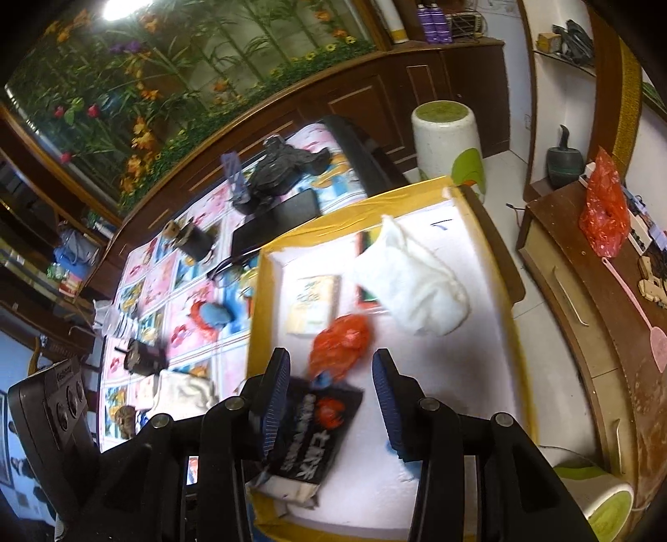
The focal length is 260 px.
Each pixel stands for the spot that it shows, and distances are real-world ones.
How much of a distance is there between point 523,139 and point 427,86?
650 mm

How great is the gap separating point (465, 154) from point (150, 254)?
1.191 meters

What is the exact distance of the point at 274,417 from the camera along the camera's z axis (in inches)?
3.25

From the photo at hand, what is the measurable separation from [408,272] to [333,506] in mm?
223

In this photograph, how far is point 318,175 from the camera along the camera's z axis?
40.8 centimetres

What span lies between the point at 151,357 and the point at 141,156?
4.195 feet

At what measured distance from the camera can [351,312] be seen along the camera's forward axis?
255mm

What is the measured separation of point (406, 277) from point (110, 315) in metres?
0.597

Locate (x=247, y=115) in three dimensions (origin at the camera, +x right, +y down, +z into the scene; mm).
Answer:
(-384, -813, 964)

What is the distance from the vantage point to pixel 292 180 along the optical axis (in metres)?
0.416

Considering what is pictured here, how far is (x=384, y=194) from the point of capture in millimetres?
246

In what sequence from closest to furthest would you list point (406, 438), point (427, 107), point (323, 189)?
point (406, 438) < point (323, 189) < point (427, 107)

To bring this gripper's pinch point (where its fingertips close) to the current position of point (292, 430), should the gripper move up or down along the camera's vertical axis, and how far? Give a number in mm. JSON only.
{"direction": "down", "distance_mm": 75}

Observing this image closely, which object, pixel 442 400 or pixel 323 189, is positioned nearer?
pixel 442 400

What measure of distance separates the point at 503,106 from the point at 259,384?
1647 mm

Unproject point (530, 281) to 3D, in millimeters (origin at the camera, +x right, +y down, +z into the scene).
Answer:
(833, -27, 824)

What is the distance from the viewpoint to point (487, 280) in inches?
7.58

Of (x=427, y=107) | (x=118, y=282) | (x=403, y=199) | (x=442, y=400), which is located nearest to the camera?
(x=442, y=400)

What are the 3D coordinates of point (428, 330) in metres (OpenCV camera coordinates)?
(0.083, 0.035, 0.200)

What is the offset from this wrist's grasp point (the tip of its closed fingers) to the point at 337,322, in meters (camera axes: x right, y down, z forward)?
(0.006, -0.007, 0.093)

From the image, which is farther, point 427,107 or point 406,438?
point 427,107

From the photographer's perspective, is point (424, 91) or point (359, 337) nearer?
point (359, 337)

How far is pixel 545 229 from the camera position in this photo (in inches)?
22.54

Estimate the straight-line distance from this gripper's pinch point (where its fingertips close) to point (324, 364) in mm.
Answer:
80

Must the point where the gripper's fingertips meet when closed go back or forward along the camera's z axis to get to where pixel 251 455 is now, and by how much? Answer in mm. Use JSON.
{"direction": "back", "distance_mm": 63}

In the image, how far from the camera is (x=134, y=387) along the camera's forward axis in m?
0.385

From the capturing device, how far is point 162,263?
1.758ft
